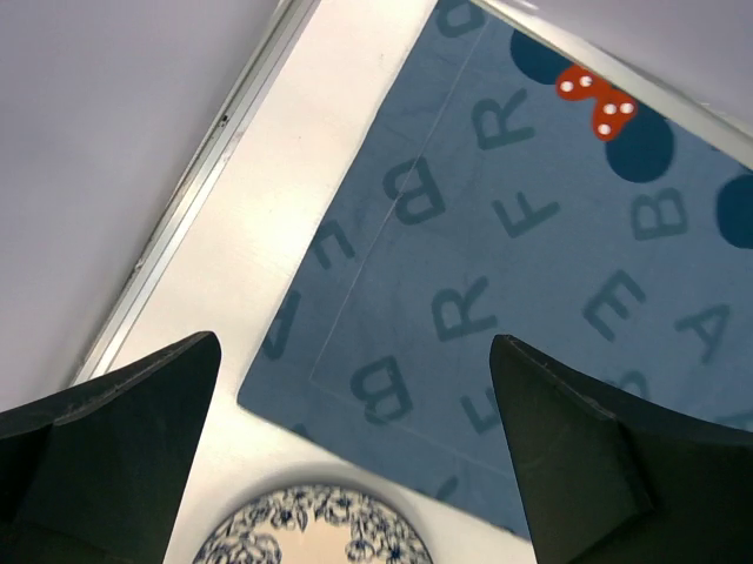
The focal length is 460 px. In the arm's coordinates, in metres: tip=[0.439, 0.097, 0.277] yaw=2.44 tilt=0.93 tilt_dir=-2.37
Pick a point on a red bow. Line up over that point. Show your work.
Red bow: pixel (579, 85)
Going straight down, the gripper lands at: (329, 321)
Gap right in the picture ~ 0.228 m
Gap up in the picture ~ 0.219 m
Picture right, in the arm's axes = (cos(yaw), sin(yaw)) = (cos(2.44), sin(2.44)) = (-0.764, 0.645)
Picture up, in the arm's axes = (-sin(yaw), cos(yaw)) = (-0.645, -0.764)
Move = gap right * picture right + gap up * picture up = 0.228 * (-0.764, 0.645) + 0.219 * (-0.645, -0.764) = (-0.315, -0.020) m
Goal = tip + move = (0.439, 0.097) + (-0.315, -0.020) = (0.124, 0.077) m
Distance to move = sqrt((-0.315)**2 + (-0.020)**2) = 0.316 m
Lined up before moving (within 0.02 m)? 0.316 >= 0.02, so no
